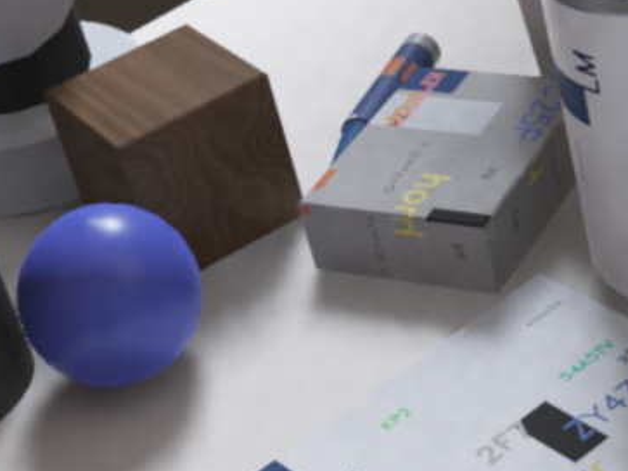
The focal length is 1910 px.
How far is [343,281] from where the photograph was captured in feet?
2.055

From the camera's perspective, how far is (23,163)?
2.268 ft

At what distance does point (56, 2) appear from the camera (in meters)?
0.670

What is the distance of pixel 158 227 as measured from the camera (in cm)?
58.9

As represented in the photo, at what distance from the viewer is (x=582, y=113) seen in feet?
1.786

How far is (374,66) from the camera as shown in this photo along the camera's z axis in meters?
0.740
